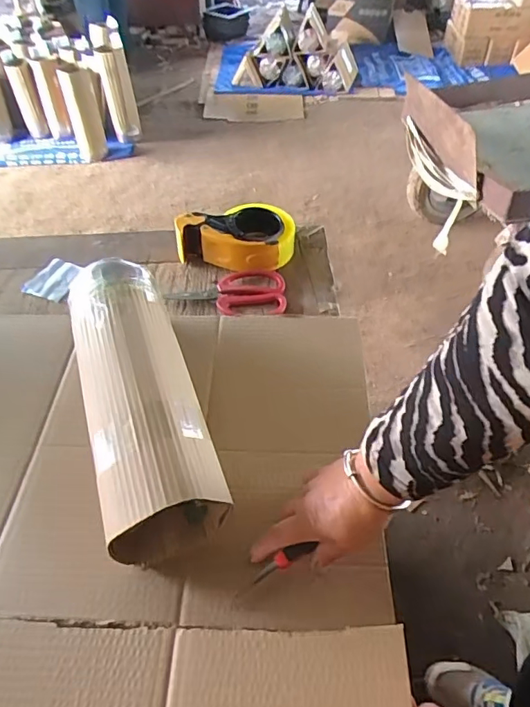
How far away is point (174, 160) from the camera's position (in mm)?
2131

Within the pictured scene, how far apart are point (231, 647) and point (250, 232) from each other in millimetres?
534

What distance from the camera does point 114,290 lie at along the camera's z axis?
56.8 cm

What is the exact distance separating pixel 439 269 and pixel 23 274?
1.442 meters

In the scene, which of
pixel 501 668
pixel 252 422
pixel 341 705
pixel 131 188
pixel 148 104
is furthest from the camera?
pixel 148 104

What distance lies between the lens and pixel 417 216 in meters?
1.917

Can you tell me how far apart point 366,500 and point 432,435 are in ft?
0.306

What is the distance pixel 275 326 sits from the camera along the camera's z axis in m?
0.682

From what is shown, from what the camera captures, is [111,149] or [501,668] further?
[111,149]

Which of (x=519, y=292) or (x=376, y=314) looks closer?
(x=519, y=292)

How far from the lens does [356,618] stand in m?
0.436

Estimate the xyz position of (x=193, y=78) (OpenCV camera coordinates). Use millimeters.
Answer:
(-360, -1382, 2501)

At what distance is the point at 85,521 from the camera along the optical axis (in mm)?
513

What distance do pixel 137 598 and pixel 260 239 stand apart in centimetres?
49.5

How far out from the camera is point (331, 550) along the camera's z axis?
1.481 ft

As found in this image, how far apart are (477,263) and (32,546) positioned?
5.491ft

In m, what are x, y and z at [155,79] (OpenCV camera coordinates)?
(-0.537, -1.344, 2.438)

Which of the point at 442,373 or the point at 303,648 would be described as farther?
the point at 303,648

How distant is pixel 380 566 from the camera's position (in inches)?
19.01

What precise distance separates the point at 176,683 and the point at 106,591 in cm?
10.4

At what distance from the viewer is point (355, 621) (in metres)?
0.434

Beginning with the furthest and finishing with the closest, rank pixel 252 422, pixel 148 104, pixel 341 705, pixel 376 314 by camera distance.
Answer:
pixel 148 104 > pixel 376 314 > pixel 252 422 > pixel 341 705

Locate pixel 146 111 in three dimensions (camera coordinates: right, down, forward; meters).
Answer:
(-0.547, -1.115, 2.294)
